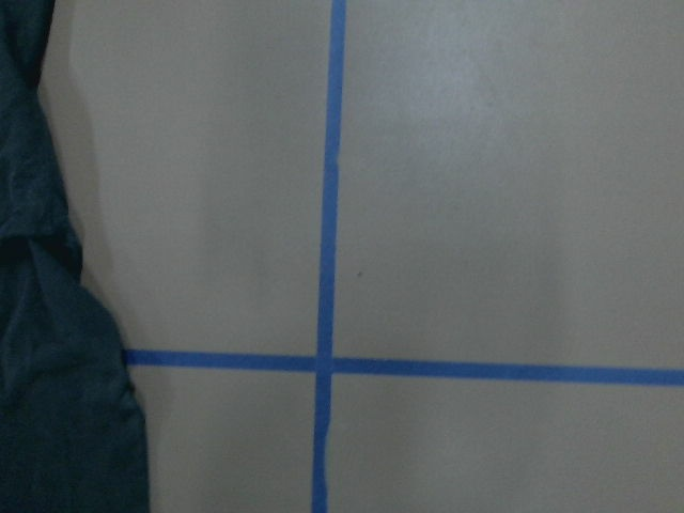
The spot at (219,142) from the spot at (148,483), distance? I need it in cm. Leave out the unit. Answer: 22.0
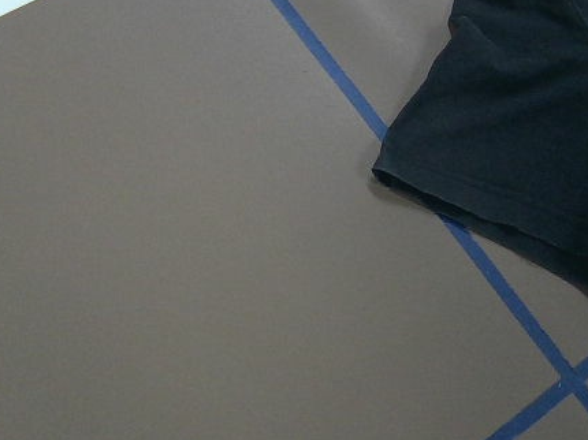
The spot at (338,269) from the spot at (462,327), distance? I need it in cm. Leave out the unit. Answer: 8.2
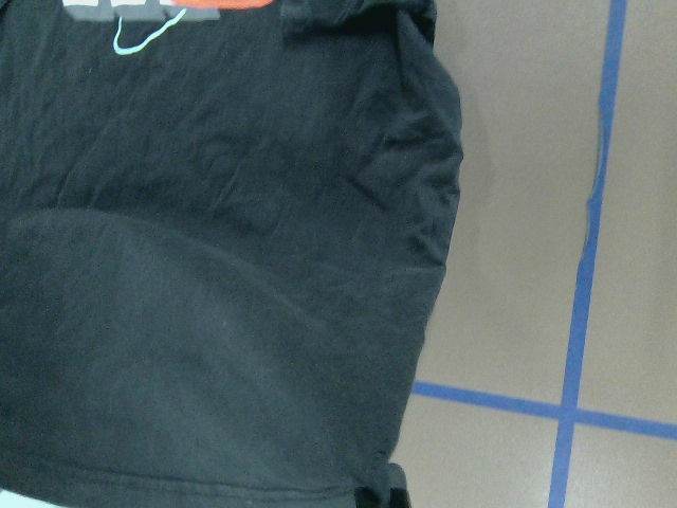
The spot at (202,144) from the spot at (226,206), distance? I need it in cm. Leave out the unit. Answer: 5.5
